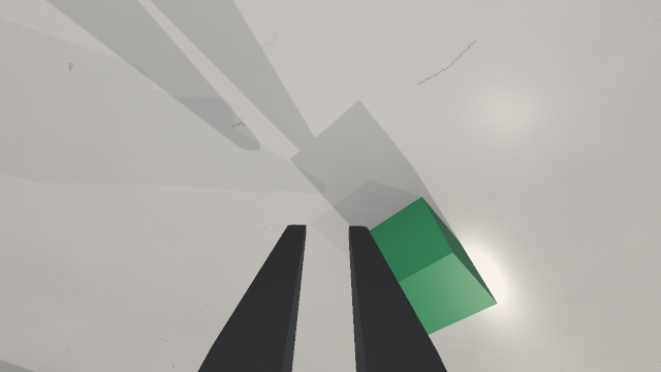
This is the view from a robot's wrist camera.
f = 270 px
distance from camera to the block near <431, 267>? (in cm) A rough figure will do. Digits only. 9
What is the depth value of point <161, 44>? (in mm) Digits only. 89
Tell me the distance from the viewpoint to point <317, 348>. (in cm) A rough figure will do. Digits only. 18
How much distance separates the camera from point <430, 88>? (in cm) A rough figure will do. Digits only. 10
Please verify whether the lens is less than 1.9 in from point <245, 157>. No
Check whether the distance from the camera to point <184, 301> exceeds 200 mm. No
